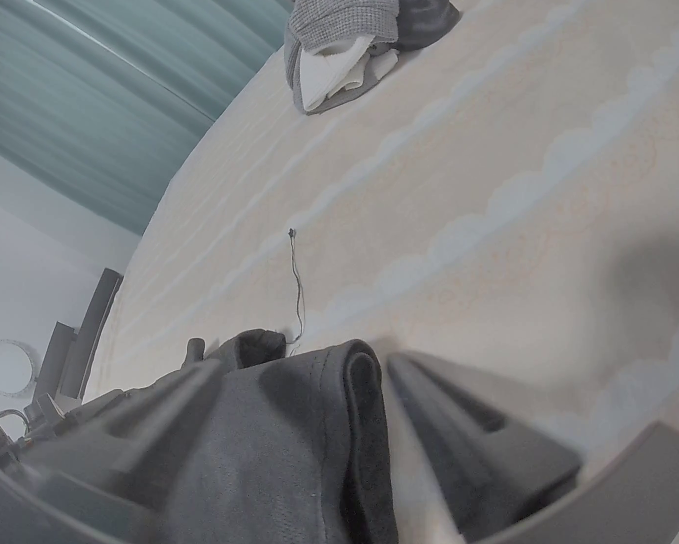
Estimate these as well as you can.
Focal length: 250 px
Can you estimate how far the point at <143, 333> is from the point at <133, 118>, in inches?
66.1
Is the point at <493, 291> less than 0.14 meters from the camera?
Yes.
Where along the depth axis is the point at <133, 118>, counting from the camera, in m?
1.126
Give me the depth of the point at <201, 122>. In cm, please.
127.8
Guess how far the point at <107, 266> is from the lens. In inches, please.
69.3
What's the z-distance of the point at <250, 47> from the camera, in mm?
963
